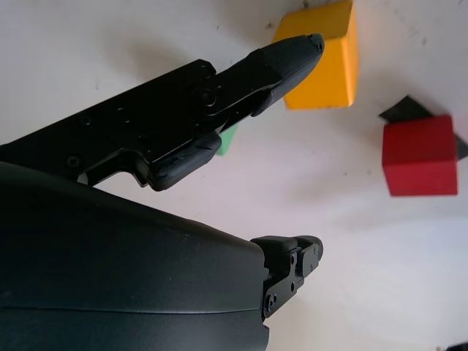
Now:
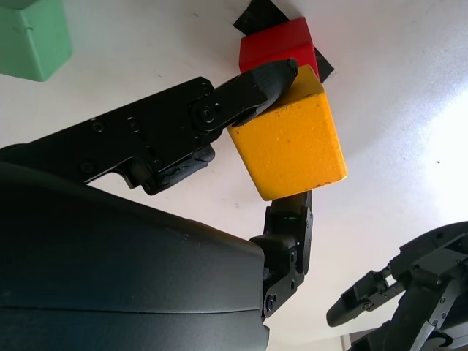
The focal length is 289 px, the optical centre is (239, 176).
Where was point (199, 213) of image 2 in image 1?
[318, 233]
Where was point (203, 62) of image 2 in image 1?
[346, 137]
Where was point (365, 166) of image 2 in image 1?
out of view
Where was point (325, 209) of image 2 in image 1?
[446, 249]
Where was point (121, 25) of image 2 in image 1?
[282, 112]
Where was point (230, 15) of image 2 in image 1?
[378, 109]
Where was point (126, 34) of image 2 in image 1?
[285, 117]
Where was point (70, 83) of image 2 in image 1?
[234, 143]
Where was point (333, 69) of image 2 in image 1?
out of view
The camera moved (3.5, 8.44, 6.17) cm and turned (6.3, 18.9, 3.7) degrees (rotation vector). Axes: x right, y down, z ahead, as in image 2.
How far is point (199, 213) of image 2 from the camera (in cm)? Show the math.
Same point in image 1: (318, 233)
Lens distortion: small
With the camera's turn undone = (318, 233) rotated by (-6.3, -18.9, -3.7) degrees = (226, 262)
Parallax in y = 262 - 213 = 49 px
Pixels from centre = 262 - 176 = 86 px
Depth = (focal length × move down - pixels from centre × move ahead) / parallax = (289 × 8.44 - 86 × 6.17) / 49 = (2439.16 - 530.62) / 49 = 1908.54 / 49 = 38.9 cm
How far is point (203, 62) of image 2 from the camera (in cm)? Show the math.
Same point in image 1: (346, 137)
Lens distortion: small
With the camera's turn undone = (346, 137) rotated by (-6.3, -18.9, -3.7) degrees = (244, 167)
Parallax in y = 167 - 62 = 105 px
Pixels from centre = 167 - 176 = -9 px
Depth = (focal length × move down - pixels from centre × move ahead) / parallax = (289 × 8.44 - (-9) × 6.17) / 105 = (2439.16 - (-55.53)) / 105 = 2494.69 / 105 = 23.8 cm
